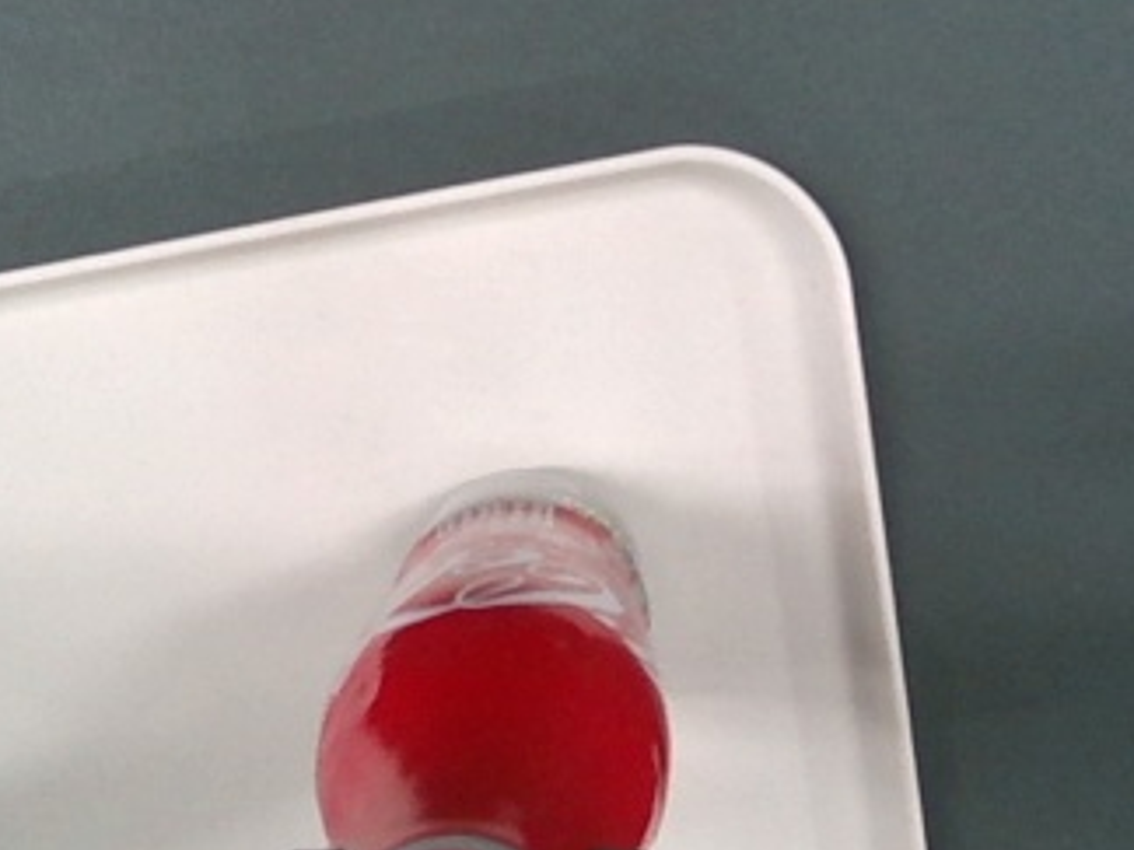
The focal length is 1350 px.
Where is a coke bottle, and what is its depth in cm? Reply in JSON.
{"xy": [491, 753], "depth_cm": 16.7}
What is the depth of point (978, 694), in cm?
31.9
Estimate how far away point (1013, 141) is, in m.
0.29
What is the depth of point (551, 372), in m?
0.30
